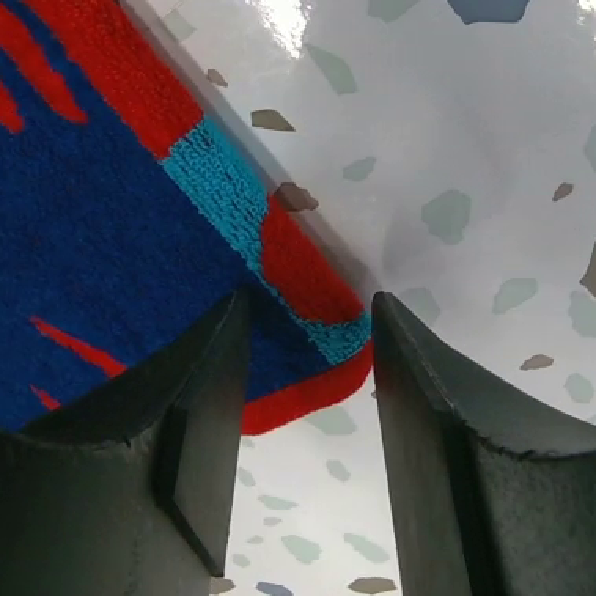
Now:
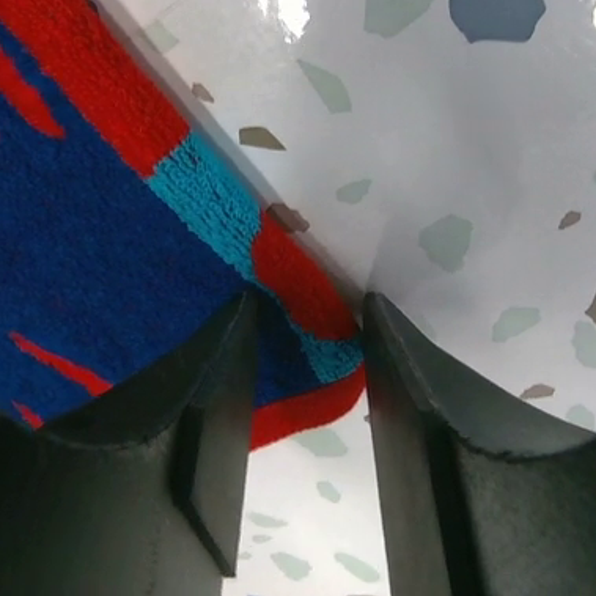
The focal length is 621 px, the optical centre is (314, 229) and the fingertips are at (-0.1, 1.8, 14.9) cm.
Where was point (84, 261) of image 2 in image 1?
[101, 246]
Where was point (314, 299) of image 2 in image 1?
[319, 283]
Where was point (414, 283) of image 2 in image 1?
[417, 256]
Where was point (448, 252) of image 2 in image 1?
[449, 226]
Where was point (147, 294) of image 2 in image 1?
[158, 280]
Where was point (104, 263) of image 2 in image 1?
[120, 247]
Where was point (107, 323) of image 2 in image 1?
[121, 308]
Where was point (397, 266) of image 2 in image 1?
[400, 240]
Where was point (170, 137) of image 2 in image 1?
[185, 120]
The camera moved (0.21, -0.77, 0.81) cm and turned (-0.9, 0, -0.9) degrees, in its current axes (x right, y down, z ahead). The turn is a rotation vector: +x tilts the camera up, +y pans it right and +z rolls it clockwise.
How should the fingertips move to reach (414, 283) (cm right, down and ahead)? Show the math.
Same point in image 1: (417, 256)
Lens distortion: small
Corrected for the turn = (417, 256) rotated by (0.9, 0, 0.9) degrees = (417, 248)
Shift in y = 248 − 283 = -35 px
Pixels from centre = 248 − 229 = 19 px
Depth = (focal length × move down − pixels from centre × move ahead) / shift = (621 × (-0.77) − 19 × 0.81) / (-35) = (-478.17 − 15.39) / (-35) = -493.56 / (-35) = 14.1 cm
Right of the camera = (x − centre x) × depth / focal length = (414 − 314) × 14.1 / 621 = 2.3 cm
Down from the camera = (y − centre y) × depth / focal length = (283 − 229) × 14.1 / 621 = 1.2 cm
Offset = (right, down, depth) − fingertips = (2.3, 1.2, 14.1) − (-0.1, 1.8, 14.9) = (2.4, -0.6, -0.8) cm
Between the fingers? maybe
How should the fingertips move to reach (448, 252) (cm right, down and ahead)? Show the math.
Same point in image 1: (449, 226)
Lens distortion: small
Corrected for the turn = (449, 226) rotated by (0.9, 0, 0.9) degrees = (449, 218)
Shift in y = 218 − 252 = -34 px
Pixels from centre = 218 − 229 = -11 px
Depth = (focal length × move down − pixels from centre × move ahead) / shift = (621 × (-0.77) − (-11) × 0.81) / (-34) = (-478.17 − (-8.91)) / (-34) = -469.26 / (-34) = 13.8 cm
Right of the camera = (x − centre x) × depth / focal length = (448 − 314) × 13.8 / 621 = 3.0 cm
Down from the camera = (y − centre y) × depth / focal length = (252 − 229) × 13.8 / 621 = 0.5 cm
Offset = (right, down, depth) − fingertips = (3.0, 0.5, 13.8) − (-0.1, 1.8, 14.9) = (3.1, -1.3, -1.1) cm
Between the fingers? maybe
